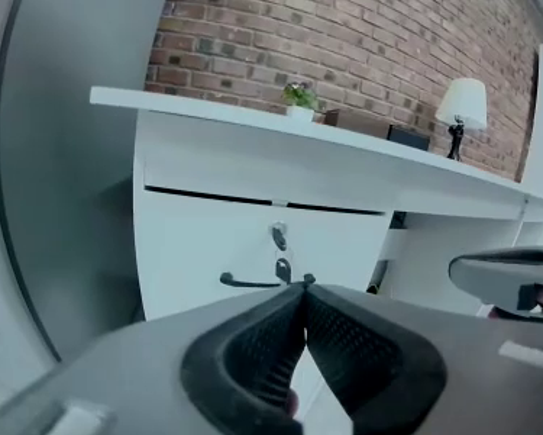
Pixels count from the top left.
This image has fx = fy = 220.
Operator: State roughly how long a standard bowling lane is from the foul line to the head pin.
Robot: A standard bowling lane is about 18 metres (60 feet) from the foul line to the head pin.
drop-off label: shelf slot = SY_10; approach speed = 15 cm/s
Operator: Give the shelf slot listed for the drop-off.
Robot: Slot SY_10
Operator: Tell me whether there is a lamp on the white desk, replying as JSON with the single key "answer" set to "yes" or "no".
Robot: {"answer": "yes"}
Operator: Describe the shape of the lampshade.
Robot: The lampshade is a tapered cone with a flat top, wider at the bottom.
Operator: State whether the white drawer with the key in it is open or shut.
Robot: The drawer is shut.
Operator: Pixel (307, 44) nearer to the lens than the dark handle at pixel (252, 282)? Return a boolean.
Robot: False
